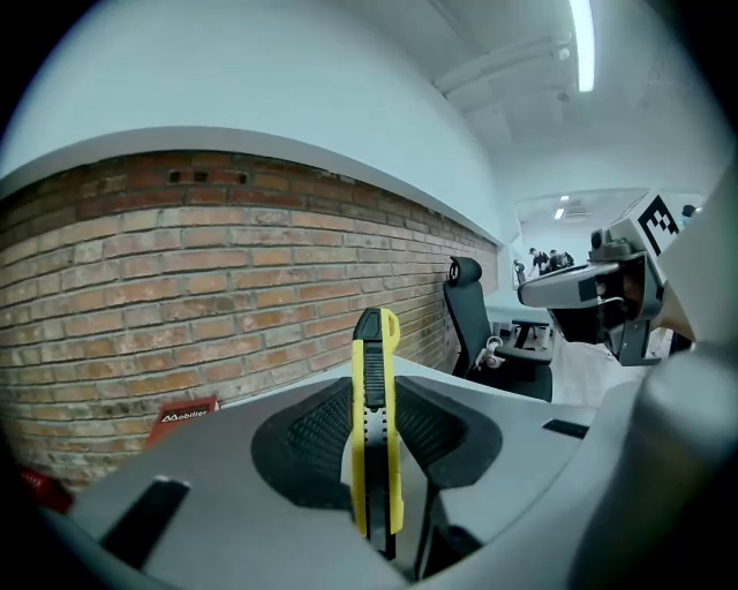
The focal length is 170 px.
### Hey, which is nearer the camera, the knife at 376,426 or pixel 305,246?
the knife at 376,426

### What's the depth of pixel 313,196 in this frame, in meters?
~0.499 meters

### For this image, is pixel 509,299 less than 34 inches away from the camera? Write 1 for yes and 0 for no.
0

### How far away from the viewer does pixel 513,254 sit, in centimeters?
~233.9 centimeters

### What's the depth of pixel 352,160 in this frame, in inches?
~17.5 inches

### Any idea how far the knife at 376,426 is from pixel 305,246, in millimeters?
~504 millimeters

